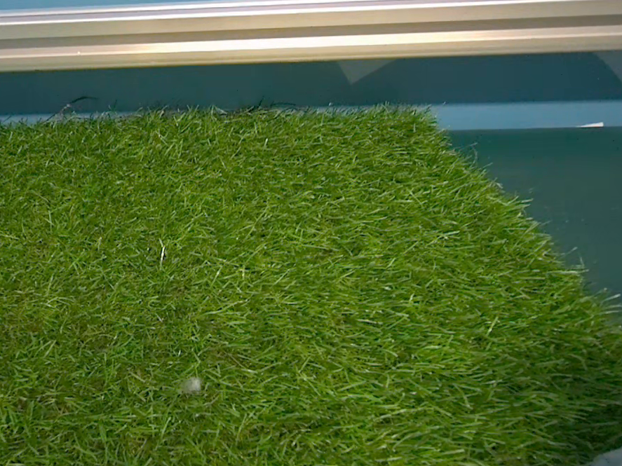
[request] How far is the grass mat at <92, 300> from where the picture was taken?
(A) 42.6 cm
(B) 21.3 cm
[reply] (B) 21.3 cm
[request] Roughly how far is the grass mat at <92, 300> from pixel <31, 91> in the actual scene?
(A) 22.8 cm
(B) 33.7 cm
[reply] (A) 22.8 cm
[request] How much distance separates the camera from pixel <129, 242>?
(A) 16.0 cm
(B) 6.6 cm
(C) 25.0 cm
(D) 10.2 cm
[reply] (C) 25.0 cm
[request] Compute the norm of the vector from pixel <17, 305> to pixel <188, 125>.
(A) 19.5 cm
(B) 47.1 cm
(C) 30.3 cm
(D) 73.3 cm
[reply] (A) 19.5 cm
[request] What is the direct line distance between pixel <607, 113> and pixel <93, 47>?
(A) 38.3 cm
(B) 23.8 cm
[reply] (A) 38.3 cm
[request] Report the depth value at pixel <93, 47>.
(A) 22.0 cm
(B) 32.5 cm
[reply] (B) 32.5 cm
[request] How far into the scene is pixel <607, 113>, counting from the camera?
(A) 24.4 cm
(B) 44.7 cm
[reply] (B) 44.7 cm
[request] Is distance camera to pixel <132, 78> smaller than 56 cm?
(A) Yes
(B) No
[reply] (A) Yes
